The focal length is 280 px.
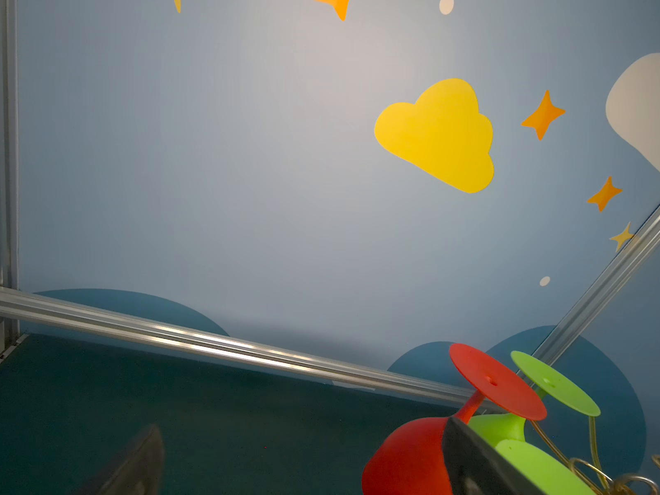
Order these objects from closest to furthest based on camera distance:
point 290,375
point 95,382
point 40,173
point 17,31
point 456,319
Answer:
point 17,31 → point 40,173 → point 95,382 → point 290,375 → point 456,319

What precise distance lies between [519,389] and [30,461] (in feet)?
1.767

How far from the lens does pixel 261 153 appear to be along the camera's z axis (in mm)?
428

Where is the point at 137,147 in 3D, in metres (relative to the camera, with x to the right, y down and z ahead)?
(-0.274, -0.131, 0.378)

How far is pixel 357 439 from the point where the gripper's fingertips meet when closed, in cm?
54.8

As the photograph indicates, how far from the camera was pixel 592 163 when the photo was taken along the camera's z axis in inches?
23.85

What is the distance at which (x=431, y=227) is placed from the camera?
22.20 inches

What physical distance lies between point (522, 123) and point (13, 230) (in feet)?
2.688

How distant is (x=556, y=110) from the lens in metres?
0.542

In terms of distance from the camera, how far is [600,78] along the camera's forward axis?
54.2cm

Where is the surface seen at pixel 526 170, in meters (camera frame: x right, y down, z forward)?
(0.355, -0.128, 0.572)

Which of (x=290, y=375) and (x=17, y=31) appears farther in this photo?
(x=290, y=375)

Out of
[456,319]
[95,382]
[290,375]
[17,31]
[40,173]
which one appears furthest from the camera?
[456,319]

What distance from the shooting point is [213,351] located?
18.55 inches

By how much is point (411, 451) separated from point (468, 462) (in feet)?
0.692

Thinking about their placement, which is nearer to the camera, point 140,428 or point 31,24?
point 31,24

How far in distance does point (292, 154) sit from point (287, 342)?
1.156ft

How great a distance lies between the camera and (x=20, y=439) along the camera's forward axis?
0.289m

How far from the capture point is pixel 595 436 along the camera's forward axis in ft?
2.226

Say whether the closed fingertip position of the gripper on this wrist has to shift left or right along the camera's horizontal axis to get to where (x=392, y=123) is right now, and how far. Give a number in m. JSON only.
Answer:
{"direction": "right", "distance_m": 0.105}

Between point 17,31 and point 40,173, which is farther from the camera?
point 40,173

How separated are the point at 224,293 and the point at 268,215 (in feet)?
0.525

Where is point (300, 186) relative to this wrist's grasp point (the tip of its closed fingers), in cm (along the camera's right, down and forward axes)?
(-4.2, -15.0, 37.5)

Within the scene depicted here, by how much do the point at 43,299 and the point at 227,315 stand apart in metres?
0.285

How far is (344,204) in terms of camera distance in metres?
0.496

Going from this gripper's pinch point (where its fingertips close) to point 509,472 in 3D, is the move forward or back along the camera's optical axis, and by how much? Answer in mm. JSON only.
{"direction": "back", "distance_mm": 18}

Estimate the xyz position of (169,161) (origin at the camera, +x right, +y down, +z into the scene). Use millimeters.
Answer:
(-237, -117, 395)
